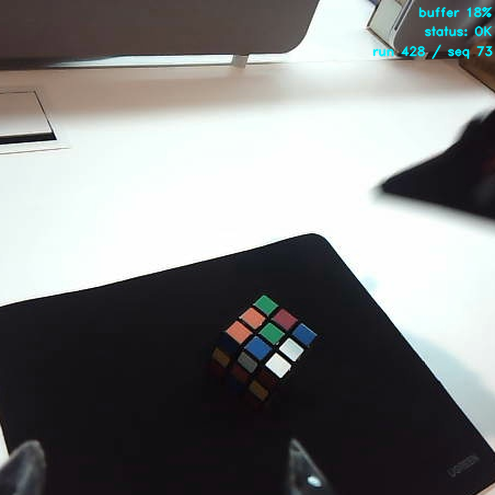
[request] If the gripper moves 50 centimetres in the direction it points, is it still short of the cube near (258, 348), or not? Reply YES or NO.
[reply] NO
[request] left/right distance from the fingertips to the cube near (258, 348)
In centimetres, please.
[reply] For the cube near (258, 348): 4.3 centimetres to the right.
